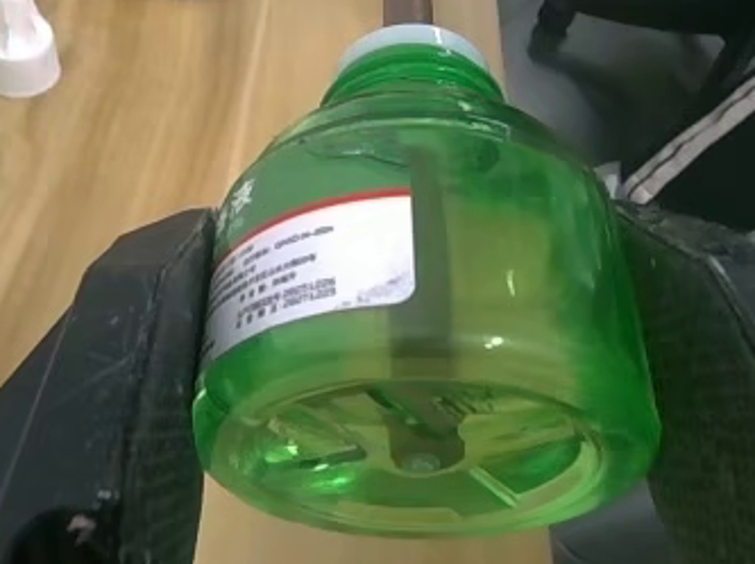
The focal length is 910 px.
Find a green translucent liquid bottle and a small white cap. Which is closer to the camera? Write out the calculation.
Green translucent liquid bottle: pixel (425, 354), depth ≈ 6.7 cm
Small white cap: pixel (17, 41), depth ≈ 30.8 cm
Compare the depths: 6.7 < 30.8
Closer to the camera: green translucent liquid bottle
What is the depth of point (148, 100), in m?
0.319
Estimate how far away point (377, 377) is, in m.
0.069
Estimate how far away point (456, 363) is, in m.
0.067
